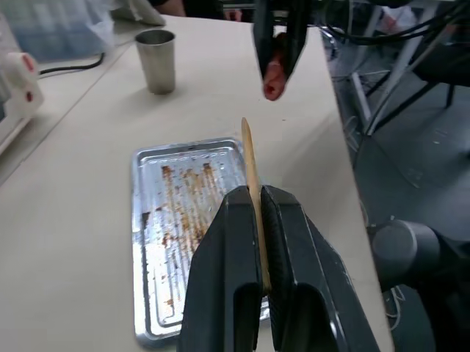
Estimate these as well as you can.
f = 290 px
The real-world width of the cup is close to 5.0cm.
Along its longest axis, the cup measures 9.7cm.
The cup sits 42.6cm from the camera.
